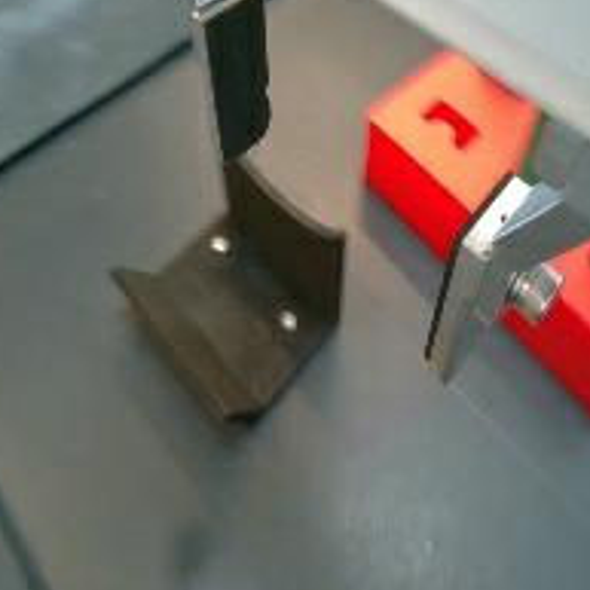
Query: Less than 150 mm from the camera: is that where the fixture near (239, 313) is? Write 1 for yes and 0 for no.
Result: 0
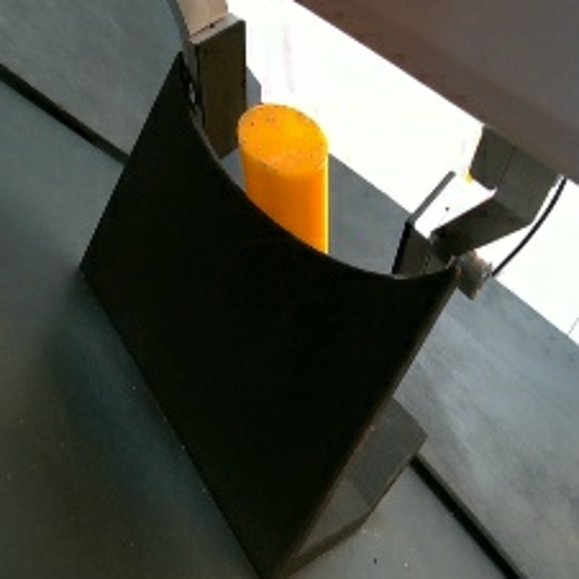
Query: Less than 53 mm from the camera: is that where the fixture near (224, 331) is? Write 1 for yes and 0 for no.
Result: 0
